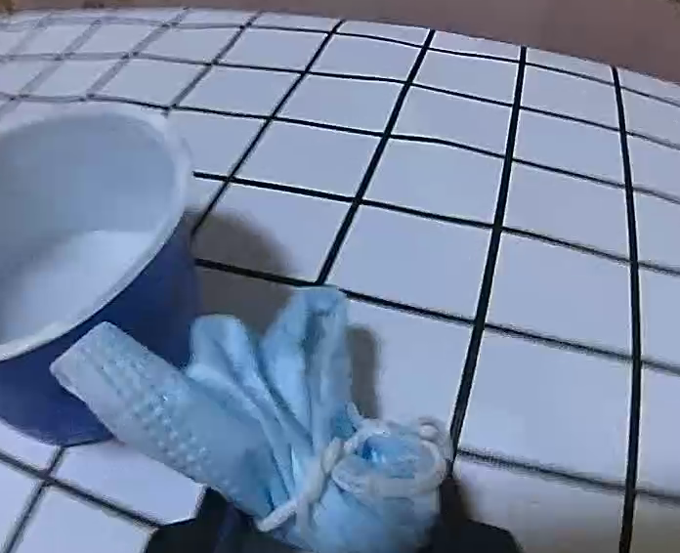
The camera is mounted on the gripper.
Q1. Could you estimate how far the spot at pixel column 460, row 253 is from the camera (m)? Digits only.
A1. 0.177

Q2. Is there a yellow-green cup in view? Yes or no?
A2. no

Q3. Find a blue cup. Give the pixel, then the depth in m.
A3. column 39, row 259, 0.165 metres

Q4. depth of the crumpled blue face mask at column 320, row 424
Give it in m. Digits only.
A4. 0.106

